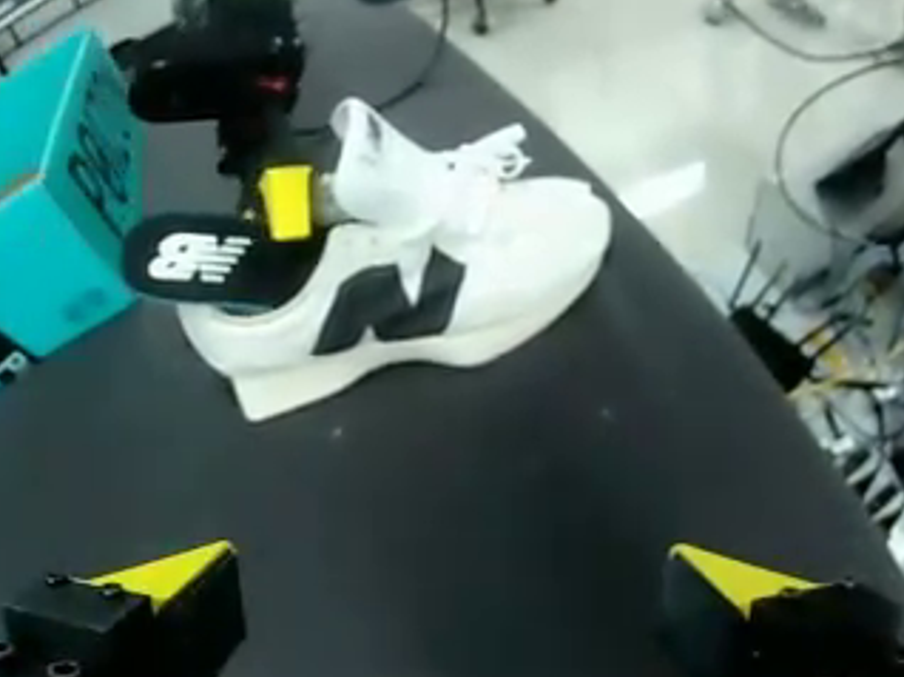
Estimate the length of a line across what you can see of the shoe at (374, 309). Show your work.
True size: about 23.4 cm
Edges: (297, 408), (516, 128)
Size in the image = sqrt((516 - 297)^2 + (408 - 128)^2) = 355 px
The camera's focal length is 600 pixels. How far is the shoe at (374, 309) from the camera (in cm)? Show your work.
Distance from the camera = focal length * true size / size in the image = 600 * 23.4 / 355 = 39.5 cm
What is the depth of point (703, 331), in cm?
38.0
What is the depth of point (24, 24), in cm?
227.3
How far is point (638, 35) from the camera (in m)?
2.00
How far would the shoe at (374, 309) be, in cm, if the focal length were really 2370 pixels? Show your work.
Distance from the camera = focal length * true size / size in the image = 2370 * 23.4 / 355 = 156.2 cm
